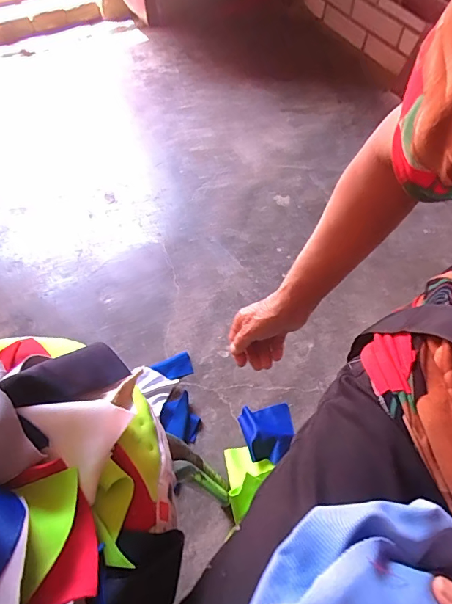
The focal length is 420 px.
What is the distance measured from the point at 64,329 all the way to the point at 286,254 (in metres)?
0.539

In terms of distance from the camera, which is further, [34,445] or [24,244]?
[24,244]

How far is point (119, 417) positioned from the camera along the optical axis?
0.288 meters

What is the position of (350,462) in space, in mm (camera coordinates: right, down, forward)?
(91, 118, 311)

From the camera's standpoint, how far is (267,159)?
4.074ft

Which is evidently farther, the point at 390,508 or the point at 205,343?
the point at 205,343

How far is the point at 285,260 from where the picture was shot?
100.5 cm

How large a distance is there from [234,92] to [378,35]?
52.2 centimetres

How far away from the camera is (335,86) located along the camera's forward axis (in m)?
1.449

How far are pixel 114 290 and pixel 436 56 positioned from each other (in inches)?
33.26

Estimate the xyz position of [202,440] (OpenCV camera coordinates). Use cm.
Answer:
(-4.3, 25.3, 76.7)

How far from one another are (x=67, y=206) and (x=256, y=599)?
1113 millimetres

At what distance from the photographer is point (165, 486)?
32.7 centimetres

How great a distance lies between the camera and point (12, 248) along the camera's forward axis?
3.467 ft

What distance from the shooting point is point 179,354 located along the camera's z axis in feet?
2.850

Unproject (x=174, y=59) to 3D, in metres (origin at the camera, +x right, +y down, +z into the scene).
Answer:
(-0.223, -1.047, 1.819)

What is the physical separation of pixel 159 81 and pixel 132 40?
522mm

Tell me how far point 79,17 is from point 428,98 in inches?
92.61

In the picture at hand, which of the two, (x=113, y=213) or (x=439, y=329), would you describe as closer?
(x=439, y=329)

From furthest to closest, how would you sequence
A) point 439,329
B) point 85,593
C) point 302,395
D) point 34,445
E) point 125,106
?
point 125,106
point 302,395
point 439,329
point 34,445
point 85,593

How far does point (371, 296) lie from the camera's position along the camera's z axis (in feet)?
3.126

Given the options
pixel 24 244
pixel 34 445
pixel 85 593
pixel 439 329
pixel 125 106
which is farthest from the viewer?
pixel 125 106

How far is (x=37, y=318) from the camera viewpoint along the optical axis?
3.053 feet
